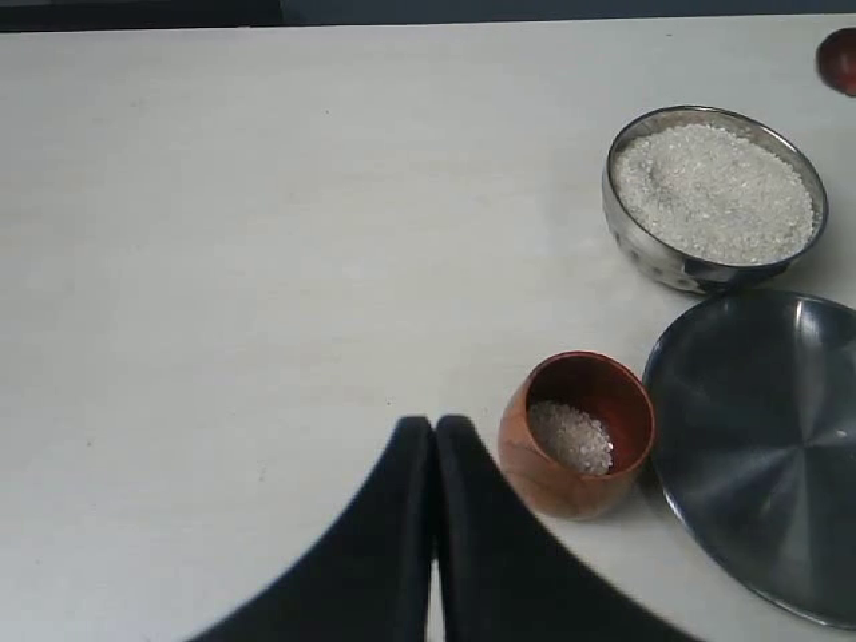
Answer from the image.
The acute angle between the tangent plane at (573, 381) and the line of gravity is 1 deg.
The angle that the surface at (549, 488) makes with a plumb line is 6 deg.
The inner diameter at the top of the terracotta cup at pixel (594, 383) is 6.4 cm.
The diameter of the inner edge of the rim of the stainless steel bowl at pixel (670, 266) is 13.5 cm.
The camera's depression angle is 59 deg.
